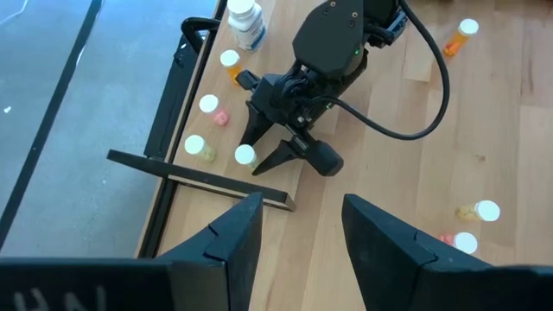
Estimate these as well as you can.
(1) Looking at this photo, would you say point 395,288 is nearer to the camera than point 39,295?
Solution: No
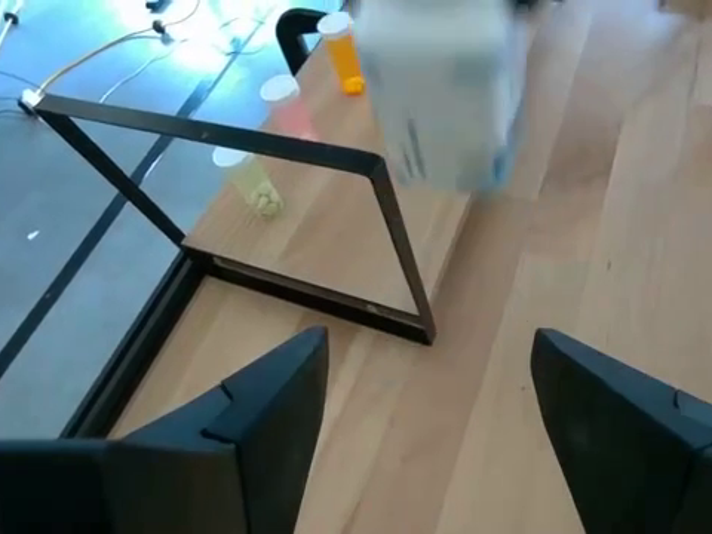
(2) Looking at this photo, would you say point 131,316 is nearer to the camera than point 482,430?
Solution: No
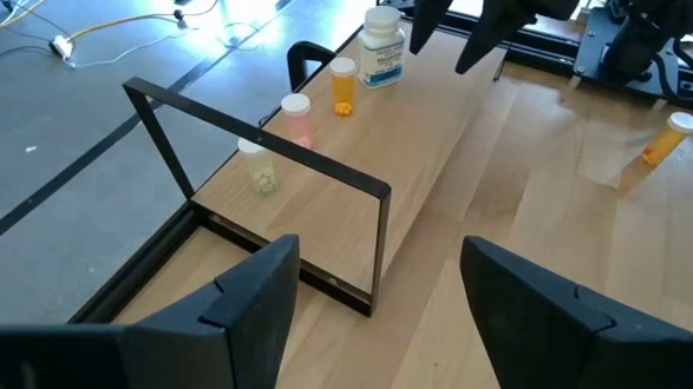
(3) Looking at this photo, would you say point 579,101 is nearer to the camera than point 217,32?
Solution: Yes
